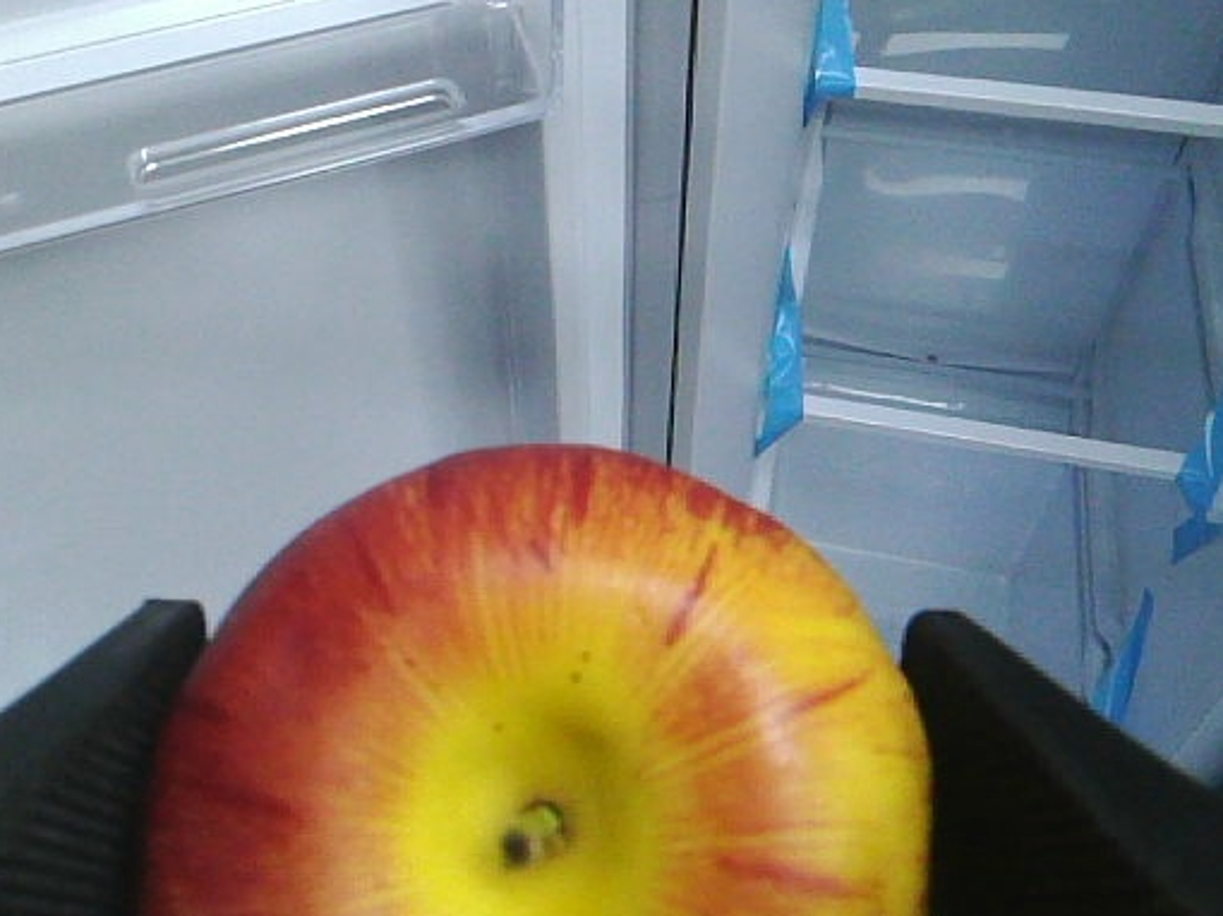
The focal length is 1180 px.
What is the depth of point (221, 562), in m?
0.502
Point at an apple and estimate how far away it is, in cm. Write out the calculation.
Location: (545, 734)
Opposite edges: (166, 727), (919, 727)
Size in pixels = 919 - 166 = 753 px
Real size ≈ 6.3 cm
Distance = focal length · real size / size in pixels = 1180 · 6.3 / 753 = 9.9 cm
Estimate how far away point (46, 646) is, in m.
0.490
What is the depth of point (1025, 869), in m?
0.088
